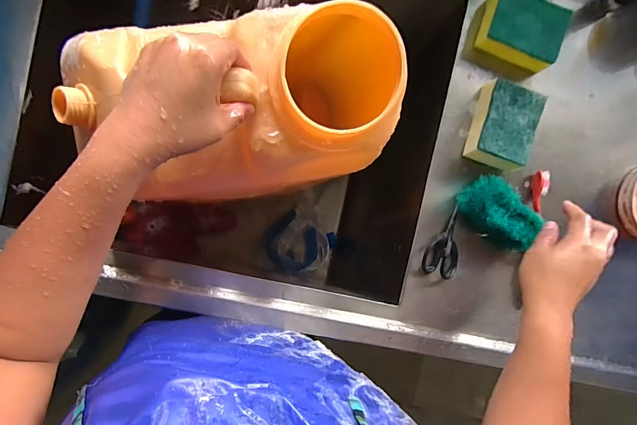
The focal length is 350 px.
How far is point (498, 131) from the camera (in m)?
0.454
